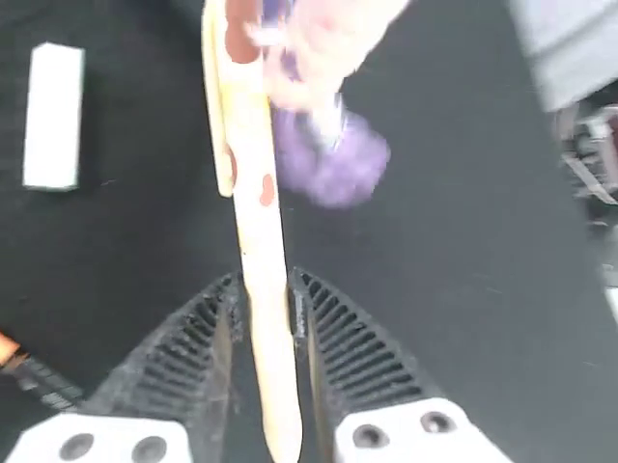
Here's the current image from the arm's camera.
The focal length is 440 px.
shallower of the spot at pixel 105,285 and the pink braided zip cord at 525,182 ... Not in the image
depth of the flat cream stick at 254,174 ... 12.4 cm
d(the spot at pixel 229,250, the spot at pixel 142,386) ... 15.2 cm
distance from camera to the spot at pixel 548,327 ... 32.9 cm
